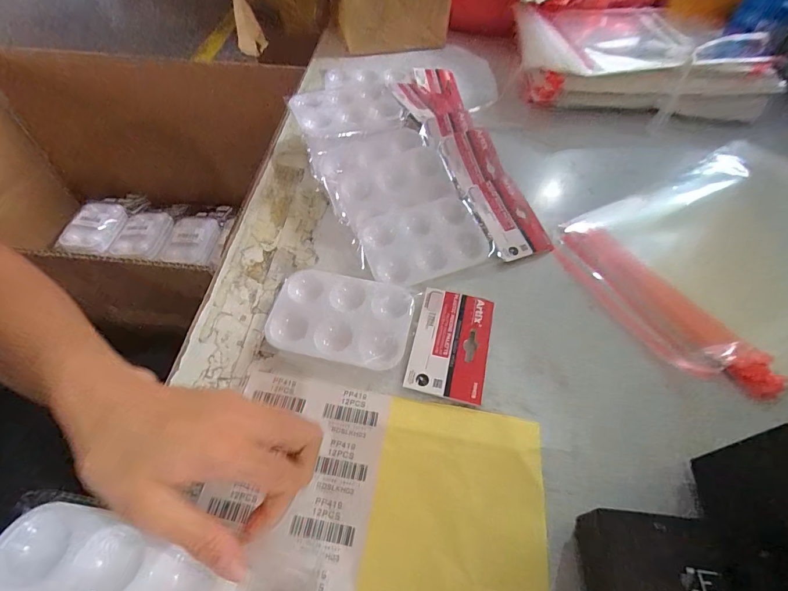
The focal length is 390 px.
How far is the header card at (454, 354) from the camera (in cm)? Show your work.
Edges: (465, 294), (440, 398)
Actual size ≈ 9.3 cm
Apparent size = sqrt((465 - 440)^2 + (398 - 294)^2) = 107 px
Distance from the camera = focal length * actual size / apparent size = 390 * 9.3 / 107 = 33.9 cm
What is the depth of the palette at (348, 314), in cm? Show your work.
Edges: (272, 306), (408, 335)
Actual size ≈ 12.7 cm
Apparent size = sqrt((408 - 272)^2 + (335 - 306)^2) = 139 px
Distance from the camera = focal length * actual size / apparent size = 390 * 12.7 / 139 = 35.6 cm
